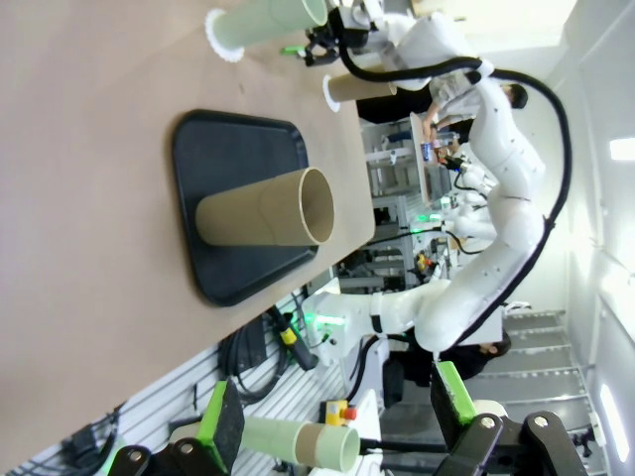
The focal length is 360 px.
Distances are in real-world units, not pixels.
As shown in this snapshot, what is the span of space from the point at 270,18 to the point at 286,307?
646mm

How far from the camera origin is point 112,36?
315mm

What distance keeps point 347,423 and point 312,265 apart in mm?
609

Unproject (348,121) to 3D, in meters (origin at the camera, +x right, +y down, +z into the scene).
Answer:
(0.085, -0.338, 0.955)

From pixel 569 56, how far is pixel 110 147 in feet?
15.307

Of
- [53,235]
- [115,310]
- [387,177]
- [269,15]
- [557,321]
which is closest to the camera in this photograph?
[53,235]

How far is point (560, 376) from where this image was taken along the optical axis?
3.338 m

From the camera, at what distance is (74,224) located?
288mm

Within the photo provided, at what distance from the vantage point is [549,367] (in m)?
3.548

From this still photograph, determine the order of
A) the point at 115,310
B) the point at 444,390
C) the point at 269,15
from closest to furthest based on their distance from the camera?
the point at 444,390, the point at 115,310, the point at 269,15

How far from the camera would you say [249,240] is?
410mm

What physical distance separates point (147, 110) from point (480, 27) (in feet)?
14.332

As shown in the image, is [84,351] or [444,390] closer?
[444,390]

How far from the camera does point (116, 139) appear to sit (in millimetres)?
333

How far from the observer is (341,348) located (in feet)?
3.191

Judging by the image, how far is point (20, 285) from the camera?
232 millimetres

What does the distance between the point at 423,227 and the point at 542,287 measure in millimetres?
3328

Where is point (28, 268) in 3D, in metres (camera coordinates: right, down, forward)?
(-0.251, 0.021, 0.241)

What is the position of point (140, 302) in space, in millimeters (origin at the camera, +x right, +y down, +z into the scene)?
(-191, 63, 354)

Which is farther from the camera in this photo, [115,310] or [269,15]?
[269,15]

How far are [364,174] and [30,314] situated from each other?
0.923 metres

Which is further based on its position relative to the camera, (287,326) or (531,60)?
(531,60)

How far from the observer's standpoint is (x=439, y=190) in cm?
229.3
